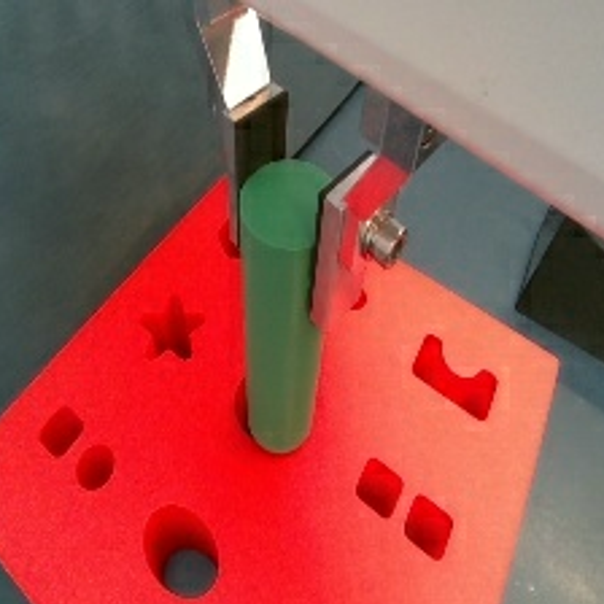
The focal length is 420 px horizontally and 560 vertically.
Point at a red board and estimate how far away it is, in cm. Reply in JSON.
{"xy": [378, 551], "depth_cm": 18.6}
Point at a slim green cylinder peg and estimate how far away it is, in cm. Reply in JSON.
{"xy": [279, 206], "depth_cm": 12.8}
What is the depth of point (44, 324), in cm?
25.2
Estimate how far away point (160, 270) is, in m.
0.261
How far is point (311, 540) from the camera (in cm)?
18.8
